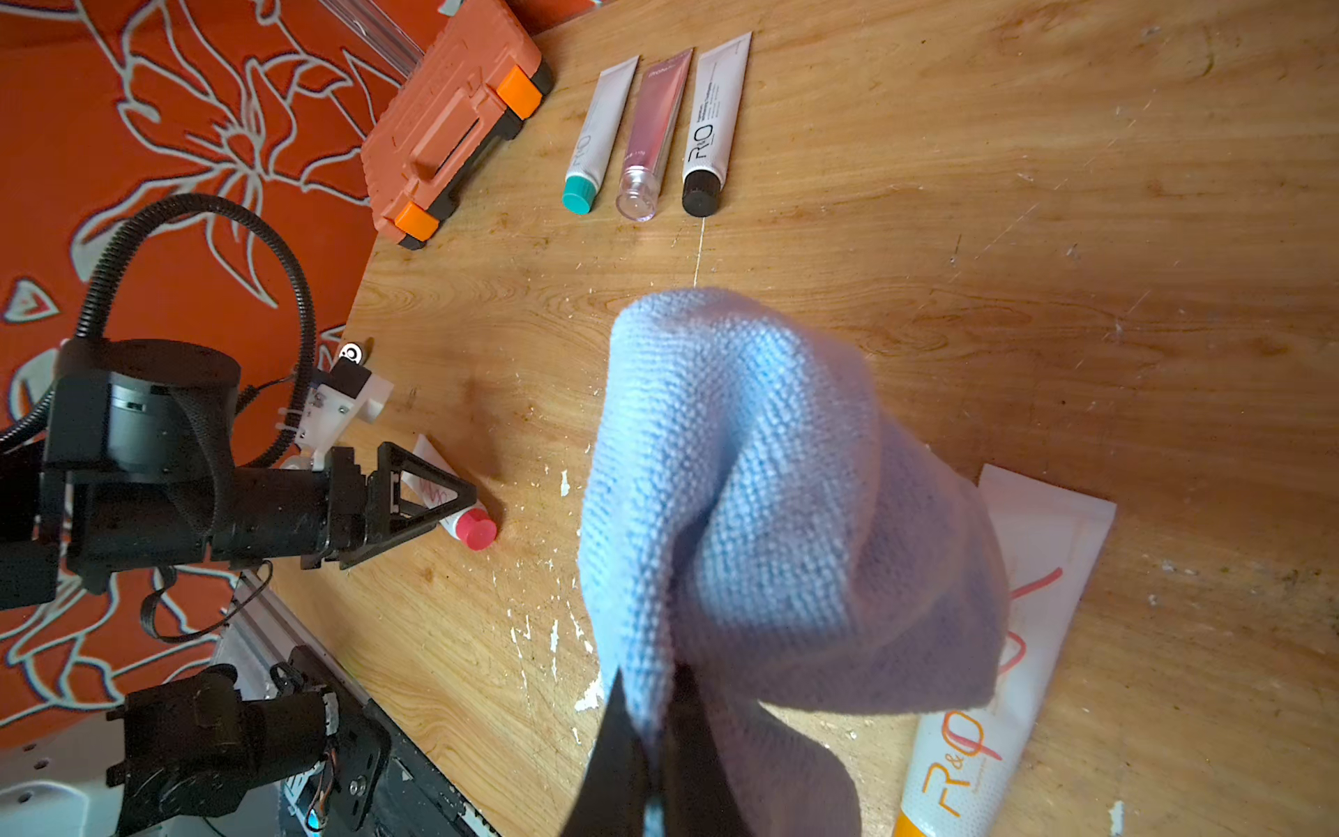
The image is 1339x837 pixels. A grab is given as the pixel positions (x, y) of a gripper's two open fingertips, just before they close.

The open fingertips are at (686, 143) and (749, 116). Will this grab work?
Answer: Yes

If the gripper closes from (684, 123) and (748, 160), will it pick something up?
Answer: Yes

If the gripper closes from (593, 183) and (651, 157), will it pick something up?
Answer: No

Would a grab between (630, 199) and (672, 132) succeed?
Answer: No

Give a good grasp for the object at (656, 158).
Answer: [[616, 185], [687, 160]]

